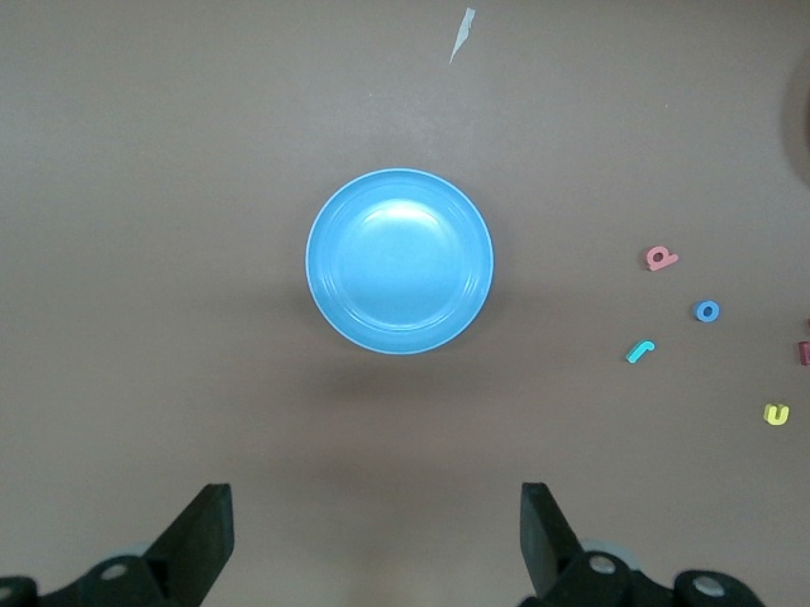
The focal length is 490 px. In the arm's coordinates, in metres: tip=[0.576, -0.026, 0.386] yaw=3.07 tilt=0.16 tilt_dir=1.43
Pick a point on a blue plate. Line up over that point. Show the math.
Blue plate: pixel (399, 262)
Going straight down, the gripper lands at: (402, 280)
Offset right in the picture: about -0.003 m
Offset up in the picture: about 0.021 m
Picture right, in the arm's axes = (cos(yaw), sin(yaw)) = (cos(3.07), sin(3.07)) = (-0.997, 0.072)
Picture up, in the arm's axes = (-sin(yaw), cos(yaw)) = (-0.072, -0.997)
Move = offset right * picture right + offset up * picture up = -0.003 * (-0.997, 0.072) + 0.021 * (-0.072, -0.997) = (0.001, -0.021) m
New position = tip + move = (0.576, -0.026) + (0.001, -0.021) = (0.577, -0.047) m
Distance to move = sqrt(0.001^2 + (-0.021)^2) = 0.021 m
Lined up before moving (within 0.02 m)? 0.021 >= 0.02, so no
